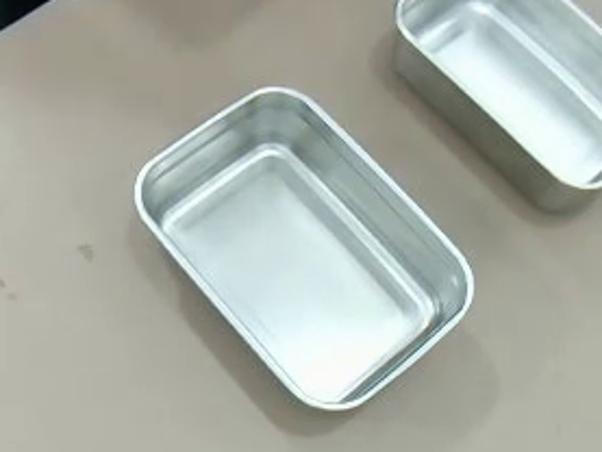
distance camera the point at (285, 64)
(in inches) 21.8 inches
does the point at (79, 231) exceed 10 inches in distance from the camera yes
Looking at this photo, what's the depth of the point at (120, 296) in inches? 18.5 inches
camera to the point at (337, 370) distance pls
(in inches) 18.3 inches
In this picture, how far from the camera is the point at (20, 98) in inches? 20.6 inches
